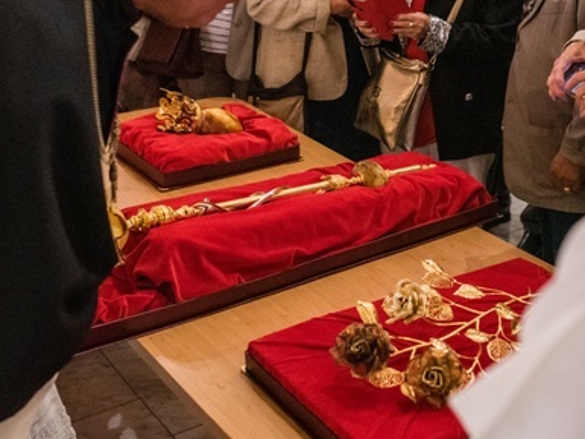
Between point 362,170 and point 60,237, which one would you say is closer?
point 60,237

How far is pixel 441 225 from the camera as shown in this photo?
242 centimetres

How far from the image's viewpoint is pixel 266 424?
1682mm

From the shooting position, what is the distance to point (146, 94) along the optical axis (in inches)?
149

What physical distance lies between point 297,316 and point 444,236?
578 mm

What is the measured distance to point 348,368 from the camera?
1.72 metres

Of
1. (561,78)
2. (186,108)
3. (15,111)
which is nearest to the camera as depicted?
(15,111)

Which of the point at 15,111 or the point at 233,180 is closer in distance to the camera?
the point at 15,111

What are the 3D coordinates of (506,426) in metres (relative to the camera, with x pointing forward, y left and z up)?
(0.51, -0.12, -0.12)

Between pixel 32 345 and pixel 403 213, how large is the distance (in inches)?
49.3

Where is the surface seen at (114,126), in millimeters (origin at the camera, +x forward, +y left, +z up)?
(1738, 337, 178)

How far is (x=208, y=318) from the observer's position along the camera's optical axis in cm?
207

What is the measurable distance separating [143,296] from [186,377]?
0.88 ft

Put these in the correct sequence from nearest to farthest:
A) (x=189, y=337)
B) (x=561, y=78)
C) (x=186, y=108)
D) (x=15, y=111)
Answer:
(x=15, y=111)
(x=189, y=337)
(x=561, y=78)
(x=186, y=108)

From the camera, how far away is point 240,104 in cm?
329

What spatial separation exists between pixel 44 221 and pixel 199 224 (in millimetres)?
915

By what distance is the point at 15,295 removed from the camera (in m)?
1.29

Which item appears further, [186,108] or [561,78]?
[186,108]

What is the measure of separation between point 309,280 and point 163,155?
2.45 ft

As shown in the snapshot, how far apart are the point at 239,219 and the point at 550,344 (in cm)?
174

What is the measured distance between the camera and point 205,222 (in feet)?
7.24

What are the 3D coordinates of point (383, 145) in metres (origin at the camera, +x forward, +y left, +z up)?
(3.56, -0.37, 0.30)

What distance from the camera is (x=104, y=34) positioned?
5.02 ft
